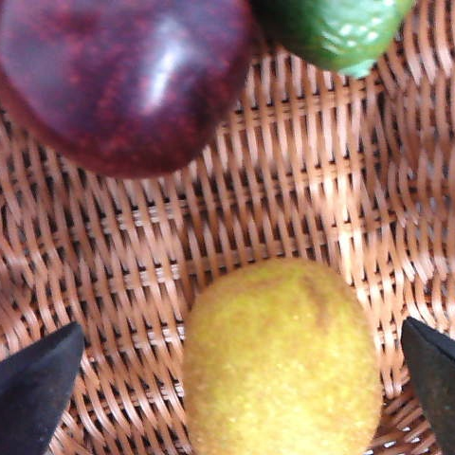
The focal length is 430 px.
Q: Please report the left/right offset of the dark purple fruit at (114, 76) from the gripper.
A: 1.0 in left or so.
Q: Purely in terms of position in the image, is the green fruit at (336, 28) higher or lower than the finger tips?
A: In the image, the green fruit at (336, 28) appears higher than the finger tips.
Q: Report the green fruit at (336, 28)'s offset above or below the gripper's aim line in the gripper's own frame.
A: In the gripper's own frame, the vertical correction needed to align with the green fruit at (336, 28) is 3.1 in up.
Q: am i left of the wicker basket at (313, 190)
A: Yes
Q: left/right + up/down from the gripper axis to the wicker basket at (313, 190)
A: It's 0.9 in right and 1.2 in up in the gripper's frame.
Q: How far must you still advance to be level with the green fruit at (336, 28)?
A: About 0.4 in.
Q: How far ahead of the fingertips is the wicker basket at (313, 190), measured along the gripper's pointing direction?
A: 1.6 in along the approach axis.
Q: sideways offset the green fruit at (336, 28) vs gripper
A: 0.8 in right, roughly.
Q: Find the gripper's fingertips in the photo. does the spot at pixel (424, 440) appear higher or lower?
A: The spot at pixel (424, 440) is lower in the photo.
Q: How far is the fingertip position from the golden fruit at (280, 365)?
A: I'd put it at 0.7 in.
